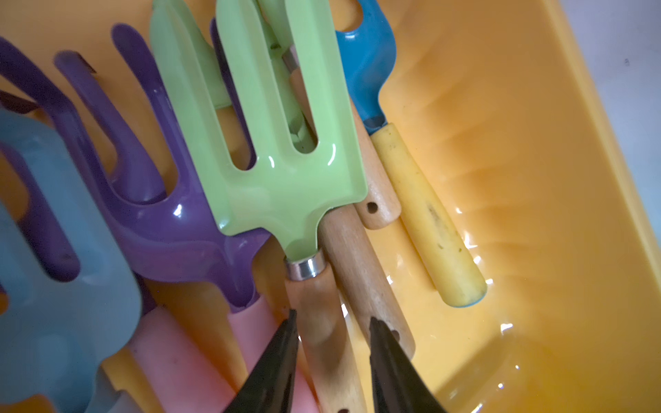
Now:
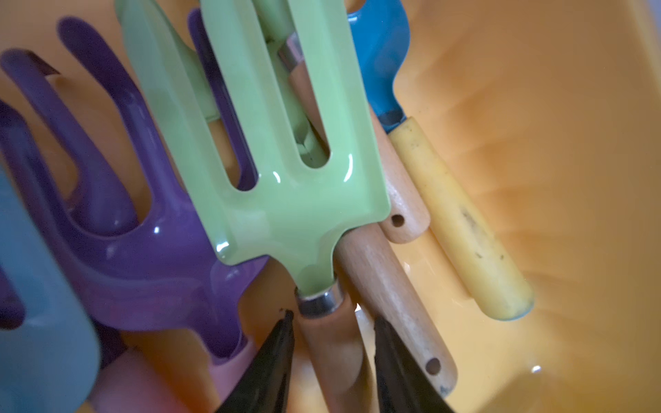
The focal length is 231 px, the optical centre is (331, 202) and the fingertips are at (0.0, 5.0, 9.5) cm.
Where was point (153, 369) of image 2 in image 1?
[178, 324]
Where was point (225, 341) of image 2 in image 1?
[241, 295]
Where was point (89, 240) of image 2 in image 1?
[125, 205]
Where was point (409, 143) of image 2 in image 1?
[387, 145]
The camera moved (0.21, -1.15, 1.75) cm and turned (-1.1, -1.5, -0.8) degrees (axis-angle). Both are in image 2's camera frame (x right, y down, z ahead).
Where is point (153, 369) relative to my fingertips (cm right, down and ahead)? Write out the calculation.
Match in image 1: (178, 324)
Lens distortion: small
Corrected for the turn = (178, 324) rotated by (1.1, 1.5, 0.8) degrees = (186, 314)
Parallax in y = 314 - 369 = -55 px
Pixels from centre = 314 - 202 = 112 px
Depth = (focal length · move down - pixels from centre · move ahead) / parallax = (231 · (-1.15) - 112 · 1.75) / (-55) = (-265.65 - 196) / (-55) = -461.65 / (-55) = 8.4 cm
Right of the camera ≈ -6.5 cm
Down from the camera ≈ 5.7 cm
Offset = (right, down, depth) - fingertips = (-6.5, 5.7, 8.4) - (0.0, 5.0, 9.5) = (-6.5, 0.7, -1.1) cm
If I closed now, would that point be between the fingertips? no
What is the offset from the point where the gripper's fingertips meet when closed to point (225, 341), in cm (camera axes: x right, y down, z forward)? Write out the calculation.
Match in image 1: (241, 295)
Lens distortion: small
Corrected for the turn = (241, 295) rotated by (1.1, 1.5, 0.8) degrees = (247, 288)
Parallax in y = 288 - 341 = -53 px
Pixels from centre = 288 - 202 = 86 px
Depth = (focal length · move down - pixels from centre · move ahead) / parallax = (231 · (-1.15) - 86 · 1.75) / (-53) = (-265.65 - 150.5) / (-53) = -416.15 / (-53) = 7.9 cm
Right of the camera ≈ -3.6 cm
Down from the camera ≈ 4.4 cm
Offset = (right, down, depth) - fingertips = (-3.6, 4.4, 7.9) - (0.0, 5.0, 9.5) = (-3.6, -0.6, -1.6) cm
If I closed now, would that point be between the fingertips? maybe
